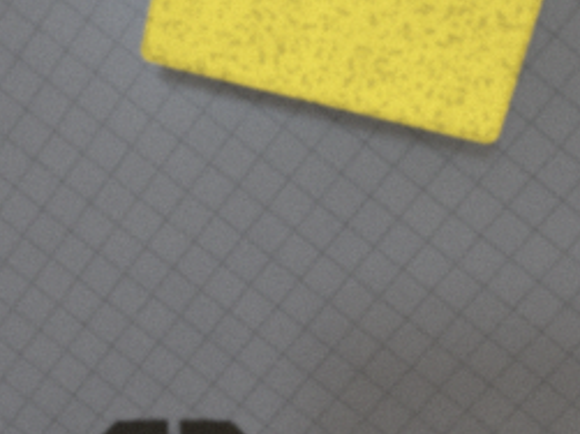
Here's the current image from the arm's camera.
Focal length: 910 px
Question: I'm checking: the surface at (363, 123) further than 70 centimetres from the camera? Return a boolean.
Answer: False

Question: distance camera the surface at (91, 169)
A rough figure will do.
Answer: About 29 centimetres.

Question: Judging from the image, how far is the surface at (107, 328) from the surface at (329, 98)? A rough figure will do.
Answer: About 11 centimetres.

